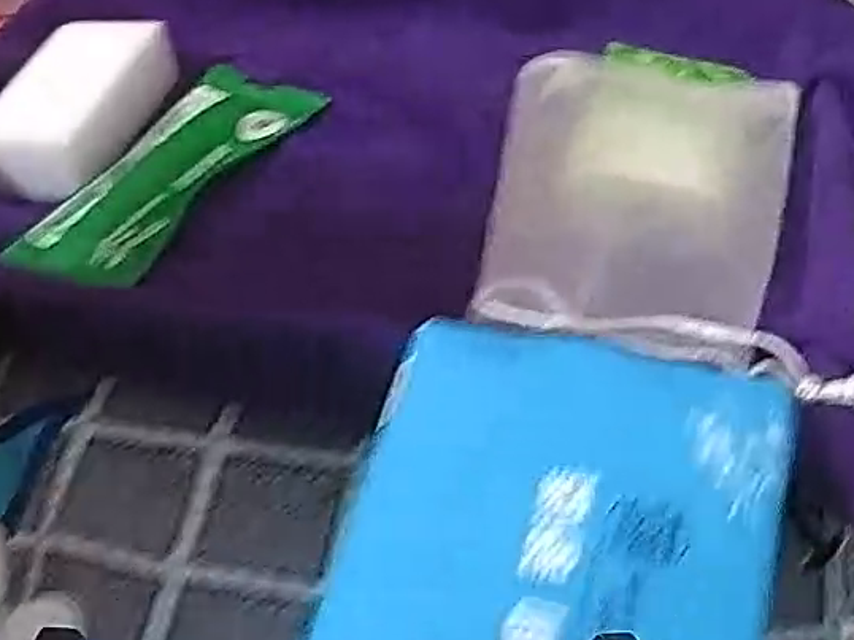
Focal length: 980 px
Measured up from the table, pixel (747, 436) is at 5.7 centimetres.
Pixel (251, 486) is 0.0 centimetres above the table.
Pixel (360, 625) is 5.3 centimetres above the table.
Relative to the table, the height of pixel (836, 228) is 3.5 centimetres.
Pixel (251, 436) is 0.0 centimetres above the table.
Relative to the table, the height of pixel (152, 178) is 1.6 centimetres.
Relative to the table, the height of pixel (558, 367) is 5.7 centimetres.
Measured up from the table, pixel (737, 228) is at 3.3 centimetres.
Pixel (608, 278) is 2.7 centimetres above the table.
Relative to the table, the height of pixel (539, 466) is 5.8 centimetres.
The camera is 22.3 centimetres above the table.
